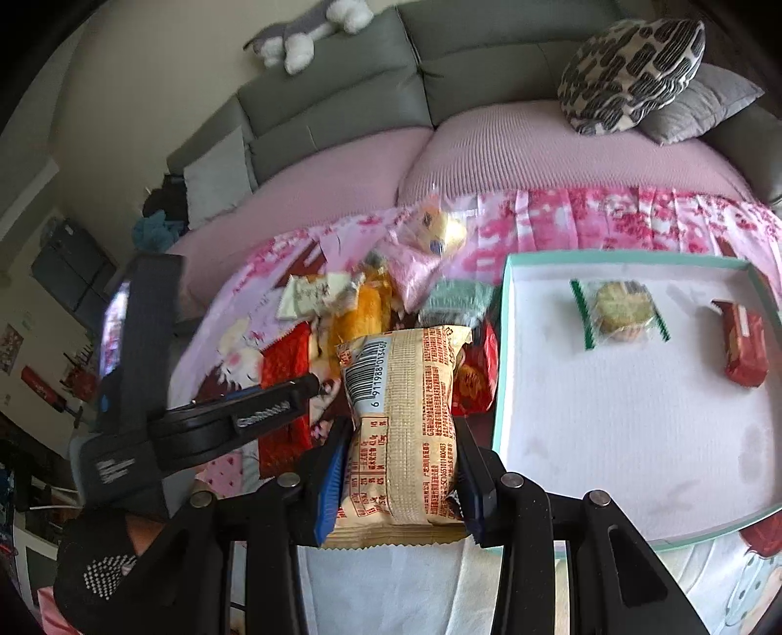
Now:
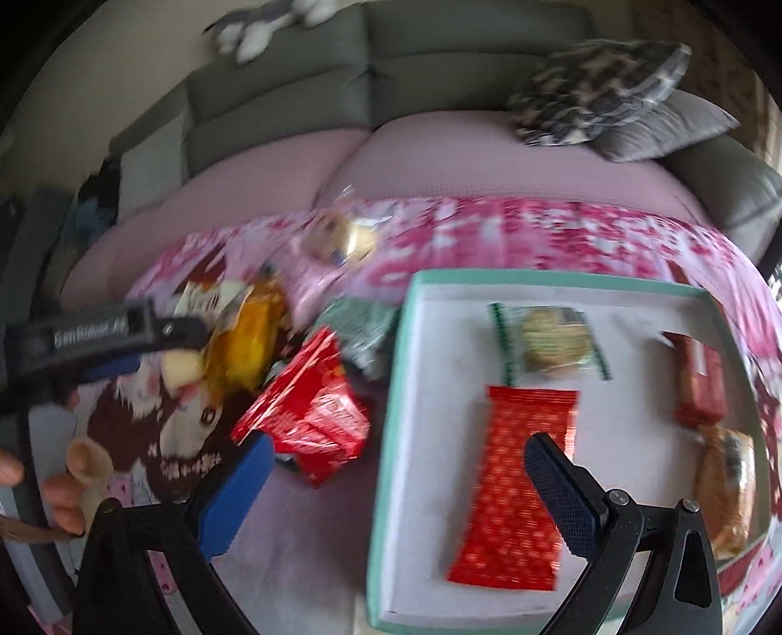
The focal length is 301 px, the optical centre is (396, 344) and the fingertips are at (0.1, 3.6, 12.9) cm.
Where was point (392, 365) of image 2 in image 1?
[500, 332]
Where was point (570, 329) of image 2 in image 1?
[636, 298]
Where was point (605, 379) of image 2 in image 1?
[666, 339]
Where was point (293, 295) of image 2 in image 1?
[402, 280]
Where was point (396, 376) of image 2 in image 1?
[502, 341]
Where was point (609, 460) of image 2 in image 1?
[672, 410]
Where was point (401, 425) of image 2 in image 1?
[508, 381]
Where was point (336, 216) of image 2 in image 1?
[431, 211]
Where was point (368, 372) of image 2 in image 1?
[476, 339]
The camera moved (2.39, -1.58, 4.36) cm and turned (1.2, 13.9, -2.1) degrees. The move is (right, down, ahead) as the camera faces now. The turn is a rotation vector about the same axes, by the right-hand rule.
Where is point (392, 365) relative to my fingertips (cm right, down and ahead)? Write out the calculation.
In image 1: (500, 332)
Lens distortion: too large to triangulate
Depth ≈ 19.8 cm
Right of the camera = (x − centre x) × depth / focal length = (392 − 396) × 19.8 / 301 = -0.3 cm
Down from the camera = (y − centre y) × depth / focal length = (365 − 344) × 19.8 / 301 = 1.4 cm
From the fingertips = (right, down, depth) − fingertips = (-0.3, 1.4, 19.8) − (0.1, 3.6, 12.9) = (-0.4, -2.2, 6.9) cm
Is that point where the fingertips would close? no
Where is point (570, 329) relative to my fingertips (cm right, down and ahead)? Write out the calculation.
In image 1: (636, 298)
Lens distortion: too large to triangulate
Depth ≈ 17.8 cm
Right of the camera ≈ 11.6 cm
Down from the camera ≈ -1.0 cm
From the fingertips = (right, down, depth) − fingertips = (11.6, -1.0, 17.8) − (0.1, 3.6, 12.9) = (11.5, -4.6, 4.9) cm
Is that point where the fingertips would close? no
